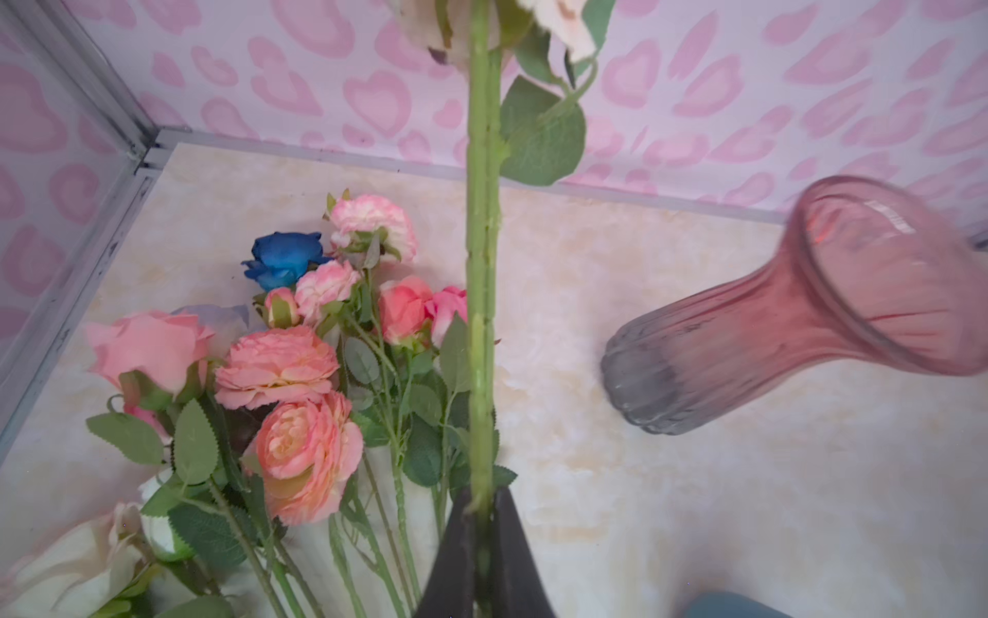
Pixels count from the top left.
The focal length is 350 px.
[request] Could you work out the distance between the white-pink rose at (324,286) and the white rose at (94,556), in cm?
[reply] 20.1 cm.
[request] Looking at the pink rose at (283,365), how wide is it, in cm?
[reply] 4.6 cm.
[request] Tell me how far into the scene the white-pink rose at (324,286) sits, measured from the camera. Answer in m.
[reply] 0.273 m.
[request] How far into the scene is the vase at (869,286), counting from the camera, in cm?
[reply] 18.9 cm.
